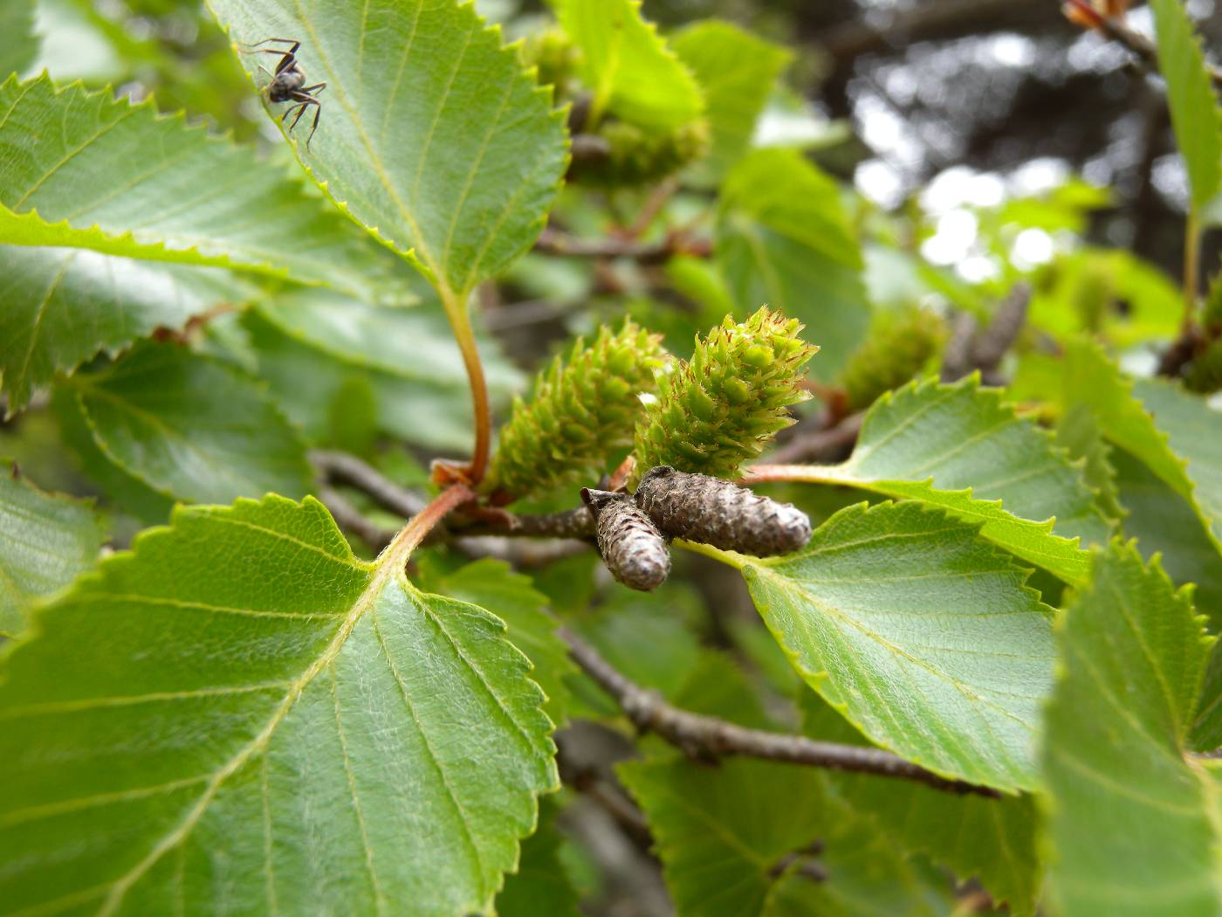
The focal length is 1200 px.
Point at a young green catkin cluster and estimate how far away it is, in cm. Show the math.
Location: (578, 415)
Opposite edges: (504, 492), (654, 334)
Size in the image = √((654 - 504)² + (492 - 334)²) = 218 px
Physical size ≈ 2.0 cm
Distance = focal length × physical size / size in the image = 1200 × 2.0 / 218 = 11.0 cm
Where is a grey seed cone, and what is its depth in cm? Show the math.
Location: (720, 513)
Opposite edges: (637, 489), (809, 538)
Size in the image = √((809 - 637)² + (538 - 489)²) = 179 px
Physical size ≈ 1.3 cm
Distance = focal length × physical size / size in the image = 1200 × 1.3 / 179 = 8.7 cm
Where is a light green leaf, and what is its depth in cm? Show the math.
Location: (974, 472)
Opposite edges: (864, 424), (1108, 531)
Size in the image = √((1108 - 864)² + (531 - 424)²) = 266 px
Physical size ≈ 2.6 cm
Distance = focal length × physical size / size in the image = 1200 × 2.6 / 266 = 11.7 cm
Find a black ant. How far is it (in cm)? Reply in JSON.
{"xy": [291, 85], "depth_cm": 10.5}
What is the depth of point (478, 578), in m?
0.119
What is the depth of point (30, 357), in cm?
11.1
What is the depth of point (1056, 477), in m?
0.116
